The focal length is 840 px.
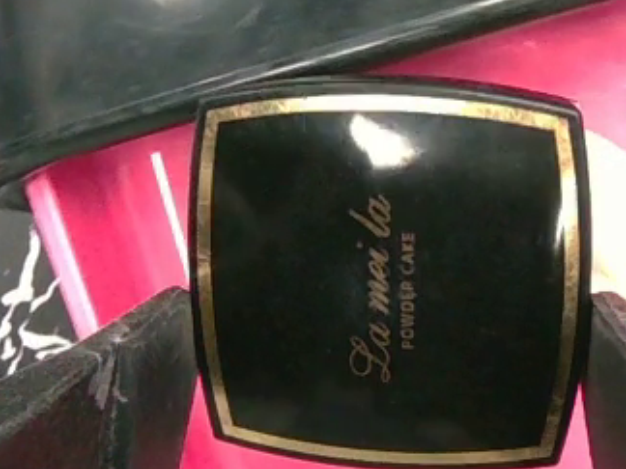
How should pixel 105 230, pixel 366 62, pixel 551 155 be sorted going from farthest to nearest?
pixel 105 230, pixel 366 62, pixel 551 155

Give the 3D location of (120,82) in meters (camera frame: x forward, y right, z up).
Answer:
(0.162, -0.035, 0.029)

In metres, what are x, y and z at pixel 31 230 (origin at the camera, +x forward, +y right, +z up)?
(0.371, -0.116, 0.002)

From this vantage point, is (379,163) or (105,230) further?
(105,230)

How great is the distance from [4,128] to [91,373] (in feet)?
0.267

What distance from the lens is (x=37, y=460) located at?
0.299 ft

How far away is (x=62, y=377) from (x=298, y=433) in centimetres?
4.8

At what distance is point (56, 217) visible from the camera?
0.612ft

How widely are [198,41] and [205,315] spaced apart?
52 mm

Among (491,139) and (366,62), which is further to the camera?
(366,62)

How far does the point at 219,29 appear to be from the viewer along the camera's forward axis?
0.515ft

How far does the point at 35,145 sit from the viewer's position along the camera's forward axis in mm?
168

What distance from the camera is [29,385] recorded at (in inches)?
4.11

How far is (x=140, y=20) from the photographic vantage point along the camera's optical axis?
16.1cm

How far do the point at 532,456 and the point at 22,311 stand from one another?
0.282 meters

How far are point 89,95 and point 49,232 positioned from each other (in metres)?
0.038

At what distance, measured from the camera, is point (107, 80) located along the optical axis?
16.2 cm

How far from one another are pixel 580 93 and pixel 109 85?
0.103 metres

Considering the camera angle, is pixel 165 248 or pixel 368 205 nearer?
pixel 368 205

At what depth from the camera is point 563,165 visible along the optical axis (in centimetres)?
12.7

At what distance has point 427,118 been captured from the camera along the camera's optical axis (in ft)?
0.420

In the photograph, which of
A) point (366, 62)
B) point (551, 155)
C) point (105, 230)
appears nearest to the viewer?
point (551, 155)

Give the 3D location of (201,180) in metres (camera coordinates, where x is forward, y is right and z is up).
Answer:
(0.138, -0.017, 0.009)
